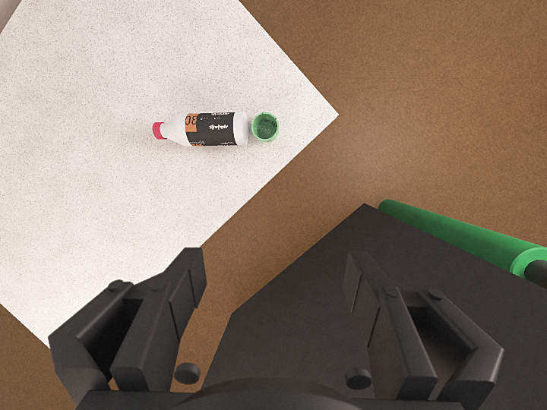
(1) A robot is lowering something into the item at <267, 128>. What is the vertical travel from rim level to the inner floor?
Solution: 0.039 meters.
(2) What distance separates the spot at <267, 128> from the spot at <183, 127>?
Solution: 0.146 meters.
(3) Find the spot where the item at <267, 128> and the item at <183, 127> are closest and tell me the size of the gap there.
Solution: 0.013 meters.
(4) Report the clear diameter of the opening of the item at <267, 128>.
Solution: 0.042 meters.
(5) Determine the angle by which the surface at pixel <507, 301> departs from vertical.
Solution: 0 deg.
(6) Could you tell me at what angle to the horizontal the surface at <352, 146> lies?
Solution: 0 deg.
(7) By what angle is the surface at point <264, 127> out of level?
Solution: 0 deg.
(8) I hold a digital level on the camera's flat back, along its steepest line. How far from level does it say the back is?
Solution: 11 deg.
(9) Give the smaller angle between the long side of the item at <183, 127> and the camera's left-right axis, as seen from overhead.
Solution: 0 deg.
